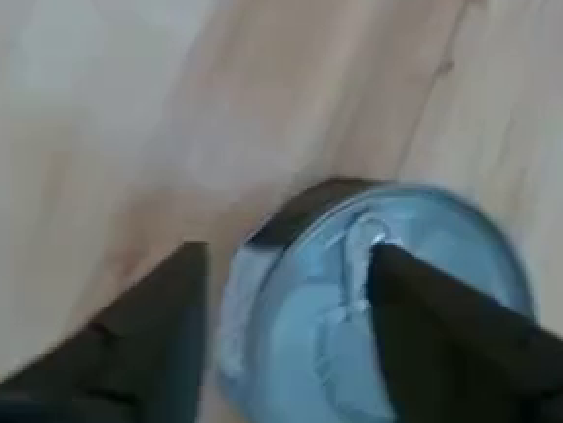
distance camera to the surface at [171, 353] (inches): 2.8
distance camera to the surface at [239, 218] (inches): 7.3
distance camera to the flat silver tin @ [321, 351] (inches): 6.3
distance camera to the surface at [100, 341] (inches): 2.8
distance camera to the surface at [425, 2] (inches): 8.0
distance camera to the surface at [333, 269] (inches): 6.4
